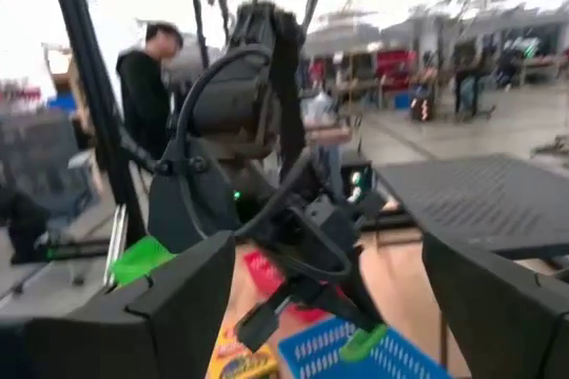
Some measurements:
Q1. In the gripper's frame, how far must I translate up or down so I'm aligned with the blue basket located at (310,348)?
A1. 23.5 centimeters down

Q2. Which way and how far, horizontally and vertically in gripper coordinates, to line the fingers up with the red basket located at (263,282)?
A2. 6.7 centimeters to the left; 25.9 centimeters down

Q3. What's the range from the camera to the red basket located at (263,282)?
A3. 51.3 centimeters

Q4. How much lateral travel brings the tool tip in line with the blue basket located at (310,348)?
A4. 0.1 centimeters to the left

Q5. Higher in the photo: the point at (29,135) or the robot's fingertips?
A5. The point at (29,135)

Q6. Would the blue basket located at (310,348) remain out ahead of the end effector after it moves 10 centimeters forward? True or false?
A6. True

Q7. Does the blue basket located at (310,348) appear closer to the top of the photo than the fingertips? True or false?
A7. False

